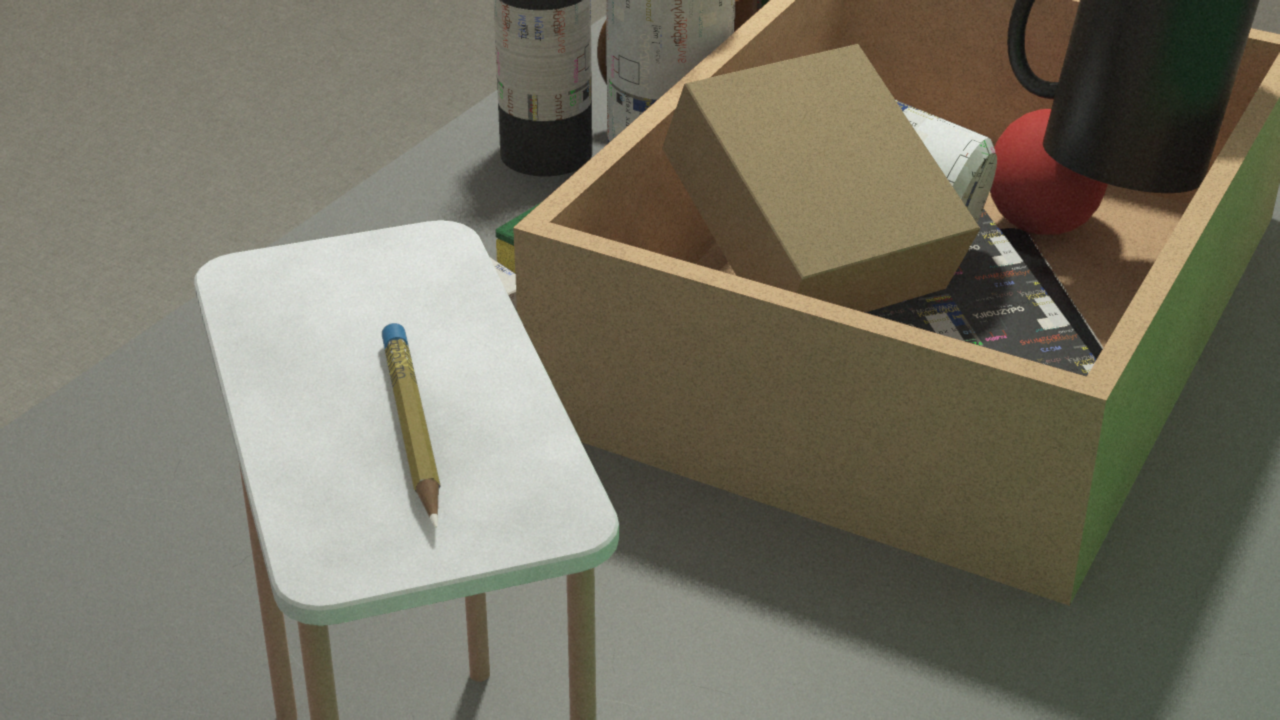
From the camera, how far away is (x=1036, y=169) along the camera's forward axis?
1.126m

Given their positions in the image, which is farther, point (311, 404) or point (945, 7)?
point (945, 7)

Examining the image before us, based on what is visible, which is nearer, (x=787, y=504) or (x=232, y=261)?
(x=232, y=261)

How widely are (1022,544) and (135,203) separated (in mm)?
1760

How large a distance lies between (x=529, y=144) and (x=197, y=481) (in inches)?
13.71

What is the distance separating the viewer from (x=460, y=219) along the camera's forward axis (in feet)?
3.919

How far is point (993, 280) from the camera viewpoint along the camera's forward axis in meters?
1.086

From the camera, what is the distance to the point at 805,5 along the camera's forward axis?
1191mm

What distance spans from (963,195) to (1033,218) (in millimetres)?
126

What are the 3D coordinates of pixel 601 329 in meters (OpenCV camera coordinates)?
(-0.019, -0.015, 0.964)

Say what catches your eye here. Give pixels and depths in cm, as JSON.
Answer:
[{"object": "pencil", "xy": [412, 418], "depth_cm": 63.9}]

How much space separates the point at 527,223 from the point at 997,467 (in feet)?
0.848

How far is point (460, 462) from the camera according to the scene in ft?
2.075

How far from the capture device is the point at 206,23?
286.5 centimetres

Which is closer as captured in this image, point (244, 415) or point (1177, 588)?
point (244, 415)

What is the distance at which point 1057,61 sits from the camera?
1.200 metres

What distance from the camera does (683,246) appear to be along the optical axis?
112.5 centimetres

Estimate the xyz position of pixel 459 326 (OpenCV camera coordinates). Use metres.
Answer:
(-0.065, -0.012, 0.697)
